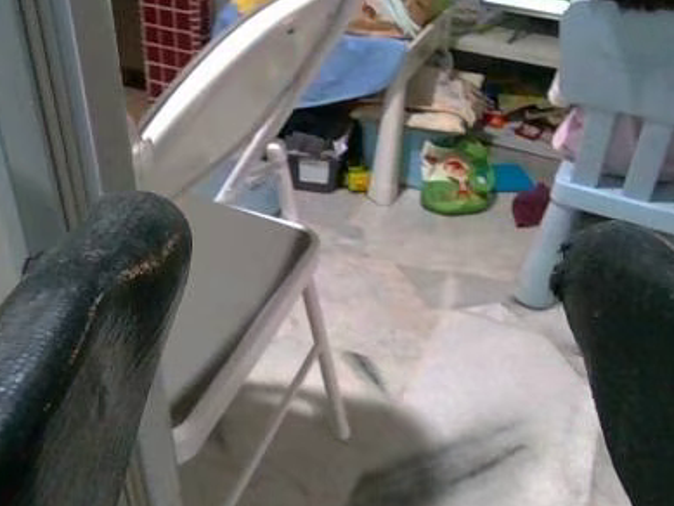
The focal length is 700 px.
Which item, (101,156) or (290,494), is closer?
(101,156)

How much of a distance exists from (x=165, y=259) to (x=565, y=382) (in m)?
1.220

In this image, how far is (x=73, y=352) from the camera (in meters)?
0.064

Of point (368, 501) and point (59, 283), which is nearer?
point (59, 283)

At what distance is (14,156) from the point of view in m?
0.243

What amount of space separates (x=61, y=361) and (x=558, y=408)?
3.928 ft

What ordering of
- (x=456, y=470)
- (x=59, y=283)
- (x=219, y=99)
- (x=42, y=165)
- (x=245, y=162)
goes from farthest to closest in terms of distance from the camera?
(x=456, y=470) > (x=245, y=162) > (x=219, y=99) > (x=42, y=165) > (x=59, y=283)

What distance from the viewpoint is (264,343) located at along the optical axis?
2.444 ft

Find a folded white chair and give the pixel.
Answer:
(253, 97)

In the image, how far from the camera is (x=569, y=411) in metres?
1.163

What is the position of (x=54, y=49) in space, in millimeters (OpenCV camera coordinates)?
(-94, -68, 227)

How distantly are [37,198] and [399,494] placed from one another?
0.870 m

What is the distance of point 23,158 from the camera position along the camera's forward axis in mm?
244

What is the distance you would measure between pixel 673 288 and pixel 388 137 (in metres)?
1.533

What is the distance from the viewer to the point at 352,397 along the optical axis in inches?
45.91

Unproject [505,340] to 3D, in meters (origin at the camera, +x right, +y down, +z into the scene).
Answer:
(0.307, 0.160, 1.300)

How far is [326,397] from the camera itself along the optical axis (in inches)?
45.71

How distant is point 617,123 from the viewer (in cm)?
113.6
